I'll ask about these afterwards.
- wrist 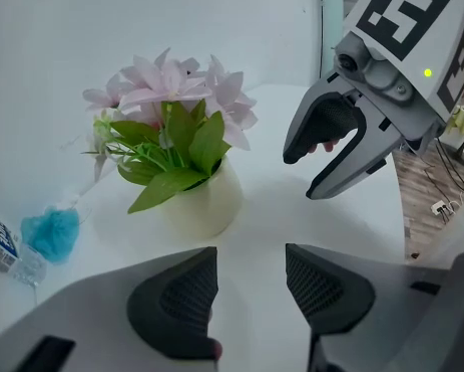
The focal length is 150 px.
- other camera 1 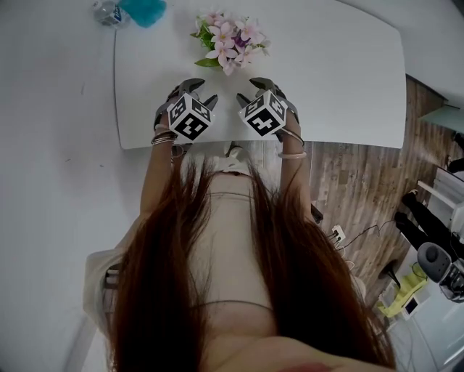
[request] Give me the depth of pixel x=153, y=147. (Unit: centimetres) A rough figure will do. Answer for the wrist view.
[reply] 13 centimeters
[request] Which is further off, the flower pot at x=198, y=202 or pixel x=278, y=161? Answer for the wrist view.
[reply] pixel x=278, y=161
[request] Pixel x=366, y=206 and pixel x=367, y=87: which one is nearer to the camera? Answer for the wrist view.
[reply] pixel x=367, y=87
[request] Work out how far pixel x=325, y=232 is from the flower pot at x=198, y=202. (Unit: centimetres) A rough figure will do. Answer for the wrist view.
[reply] 16 centimeters
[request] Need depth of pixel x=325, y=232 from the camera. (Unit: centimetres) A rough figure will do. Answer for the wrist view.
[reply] 17 centimeters
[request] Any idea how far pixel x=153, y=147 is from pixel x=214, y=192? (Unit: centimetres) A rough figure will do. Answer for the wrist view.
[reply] 8 centimeters
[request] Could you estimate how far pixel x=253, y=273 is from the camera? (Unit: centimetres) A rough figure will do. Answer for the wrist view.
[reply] 16 centimeters
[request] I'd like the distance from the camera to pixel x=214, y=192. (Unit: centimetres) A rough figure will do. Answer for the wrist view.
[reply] 16 centimeters
